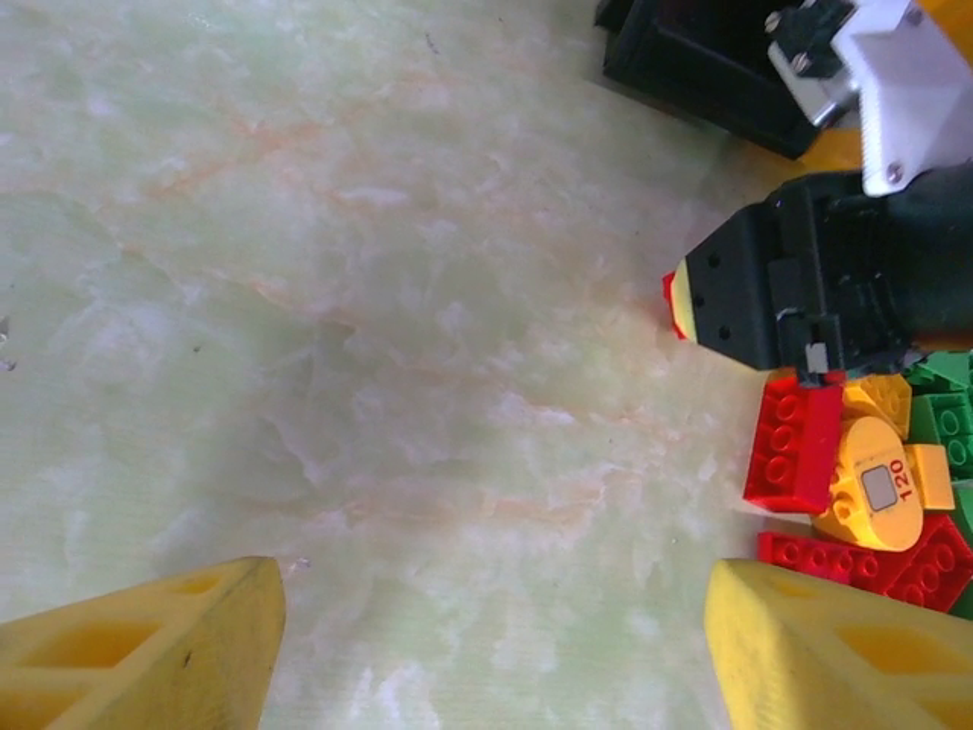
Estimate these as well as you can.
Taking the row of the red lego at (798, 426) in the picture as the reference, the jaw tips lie below it.
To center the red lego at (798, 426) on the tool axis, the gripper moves 5.8 inches to the right and 3.7 inches down.
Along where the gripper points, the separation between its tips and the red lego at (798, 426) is 6.7 inches.
